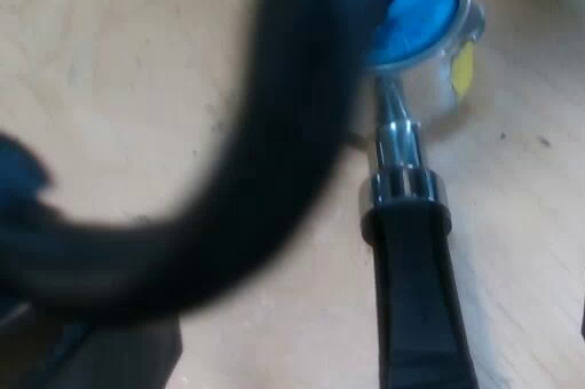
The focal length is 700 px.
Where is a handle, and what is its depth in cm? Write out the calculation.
Pixel: (426, 360)
Edges: (378, 306), (457, 298)
Size in the image = √((457 − 378)² + (306 − 298)²) = 79 px
Physical size ≈ 2.0 cm
Distance = focal length × physical size ÷ size in the image = 700 × 2.0 ÷ 79 = 17.7 cm
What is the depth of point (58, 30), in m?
0.263
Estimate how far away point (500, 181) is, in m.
0.220
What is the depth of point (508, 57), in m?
0.248
